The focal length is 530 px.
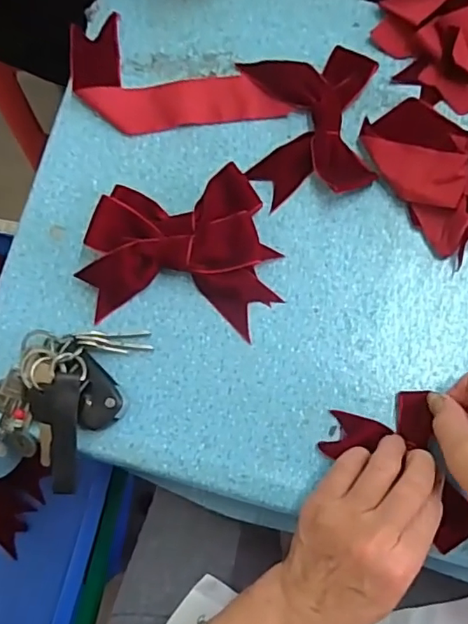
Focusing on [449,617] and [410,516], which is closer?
[410,516]

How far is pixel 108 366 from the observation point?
0.398 m

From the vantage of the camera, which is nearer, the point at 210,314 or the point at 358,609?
the point at 358,609

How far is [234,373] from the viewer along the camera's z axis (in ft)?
1.285

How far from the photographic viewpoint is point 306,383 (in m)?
0.385

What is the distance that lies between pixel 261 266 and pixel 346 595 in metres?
0.234

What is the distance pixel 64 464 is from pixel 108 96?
28.9 cm

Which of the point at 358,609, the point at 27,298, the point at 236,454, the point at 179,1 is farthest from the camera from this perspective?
the point at 179,1

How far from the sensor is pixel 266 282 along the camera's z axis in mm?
404

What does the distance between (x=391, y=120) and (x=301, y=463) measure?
269 millimetres

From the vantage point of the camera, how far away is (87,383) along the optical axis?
1.253ft

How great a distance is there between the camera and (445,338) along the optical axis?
383 millimetres

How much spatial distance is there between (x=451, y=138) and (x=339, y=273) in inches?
4.94

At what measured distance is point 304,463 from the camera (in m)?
0.371

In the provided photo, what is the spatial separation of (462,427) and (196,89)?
1.068 ft

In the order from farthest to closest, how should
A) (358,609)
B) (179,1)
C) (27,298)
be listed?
1. (179,1)
2. (27,298)
3. (358,609)

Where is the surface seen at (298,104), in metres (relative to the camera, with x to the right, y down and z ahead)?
(0.052, -0.159, 0.434)

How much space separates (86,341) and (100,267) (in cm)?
5.5

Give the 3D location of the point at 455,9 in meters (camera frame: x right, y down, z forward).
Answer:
(0.169, -0.226, 0.419)

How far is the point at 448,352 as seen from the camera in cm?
38.0

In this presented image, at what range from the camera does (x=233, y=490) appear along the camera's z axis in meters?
0.370

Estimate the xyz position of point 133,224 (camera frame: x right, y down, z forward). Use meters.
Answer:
(-0.071, -0.061, 0.403)

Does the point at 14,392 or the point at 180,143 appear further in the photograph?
the point at 180,143
